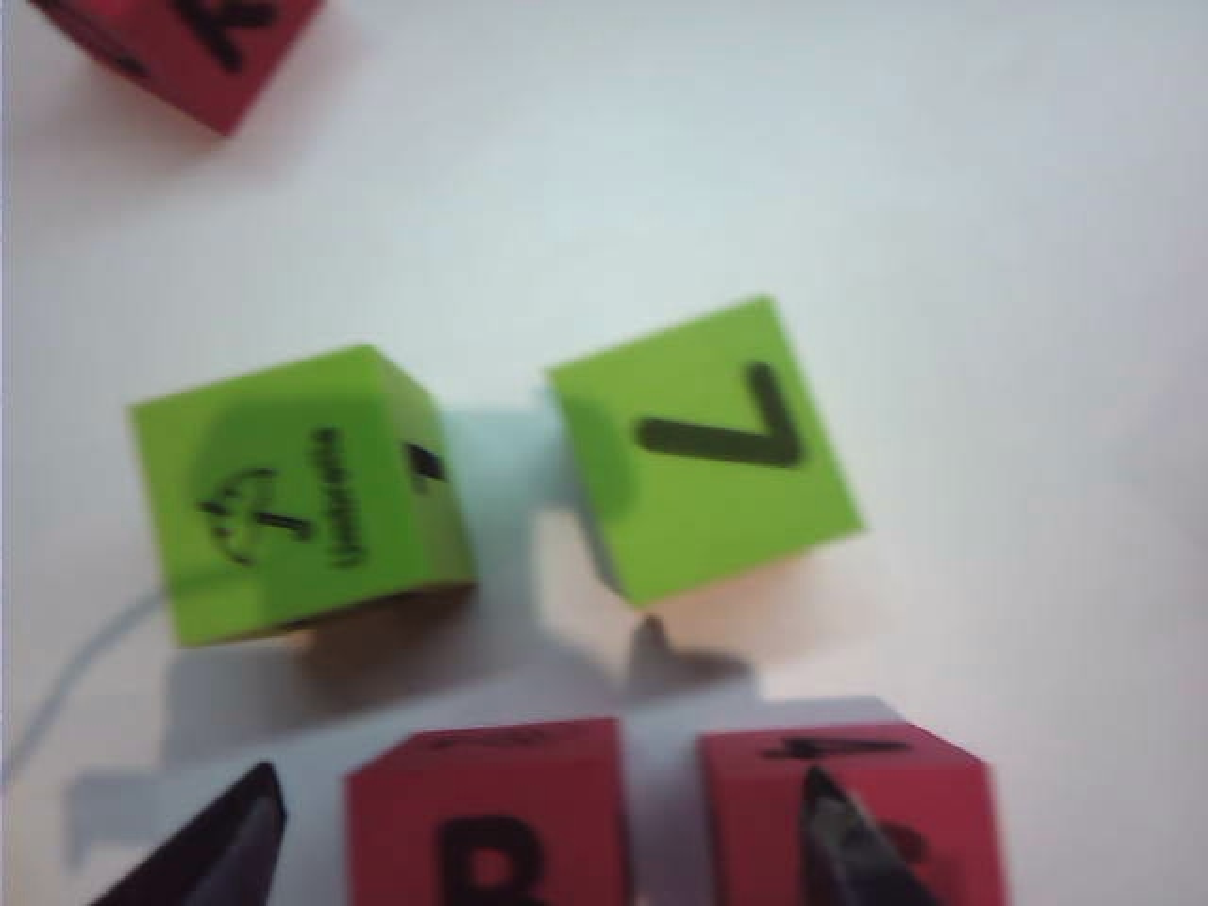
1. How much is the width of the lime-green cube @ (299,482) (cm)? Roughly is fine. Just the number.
6
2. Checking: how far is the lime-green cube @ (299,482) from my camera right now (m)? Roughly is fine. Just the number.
0.17
